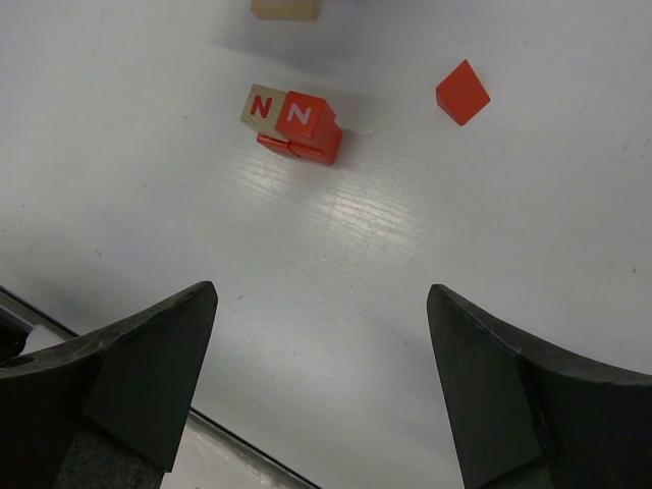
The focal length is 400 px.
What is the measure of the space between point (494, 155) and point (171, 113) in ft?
0.968

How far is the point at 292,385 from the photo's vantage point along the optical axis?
329 millimetres

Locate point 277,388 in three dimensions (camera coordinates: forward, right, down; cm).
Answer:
(33.2, -4.8, 12.2)

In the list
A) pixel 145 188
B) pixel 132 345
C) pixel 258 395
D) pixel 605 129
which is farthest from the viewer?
pixel 145 188

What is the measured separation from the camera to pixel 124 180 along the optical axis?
0.392m

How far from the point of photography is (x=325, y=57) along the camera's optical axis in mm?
342

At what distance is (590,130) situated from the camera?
0.281 m

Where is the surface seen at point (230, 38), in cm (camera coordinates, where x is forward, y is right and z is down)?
(37.0, -9.7, -19.0)

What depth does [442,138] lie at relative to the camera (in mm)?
310

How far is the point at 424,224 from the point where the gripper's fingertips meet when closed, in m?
0.179

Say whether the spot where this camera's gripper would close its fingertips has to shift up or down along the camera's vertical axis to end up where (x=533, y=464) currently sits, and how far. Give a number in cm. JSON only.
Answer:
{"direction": "down", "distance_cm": 2.1}

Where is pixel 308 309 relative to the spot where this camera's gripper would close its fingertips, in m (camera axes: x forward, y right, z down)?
(0.181, -0.016, 0.037)

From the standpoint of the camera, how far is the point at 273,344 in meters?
0.336

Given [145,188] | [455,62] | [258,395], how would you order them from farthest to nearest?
[145,188]
[258,395]
[455,62]

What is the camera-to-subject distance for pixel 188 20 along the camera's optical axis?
0.385 meters

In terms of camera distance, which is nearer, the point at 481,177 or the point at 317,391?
the point at 481,177

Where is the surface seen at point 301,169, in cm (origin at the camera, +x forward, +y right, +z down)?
(34.1, -2.9, -6.1)

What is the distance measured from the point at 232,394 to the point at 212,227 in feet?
0.484

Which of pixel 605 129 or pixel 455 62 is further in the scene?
pixel 455 62

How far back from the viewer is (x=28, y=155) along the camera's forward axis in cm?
43.1

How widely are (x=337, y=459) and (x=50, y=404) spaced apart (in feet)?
0.960

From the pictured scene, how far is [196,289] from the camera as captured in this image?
134 mm

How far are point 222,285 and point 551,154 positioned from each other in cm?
28.4

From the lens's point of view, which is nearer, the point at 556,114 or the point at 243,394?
the point at 556,114

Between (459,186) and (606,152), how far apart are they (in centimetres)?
10.1

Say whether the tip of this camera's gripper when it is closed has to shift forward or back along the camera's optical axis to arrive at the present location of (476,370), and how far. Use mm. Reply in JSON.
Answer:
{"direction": "back", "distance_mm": 52}

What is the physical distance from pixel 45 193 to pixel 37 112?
0.092m
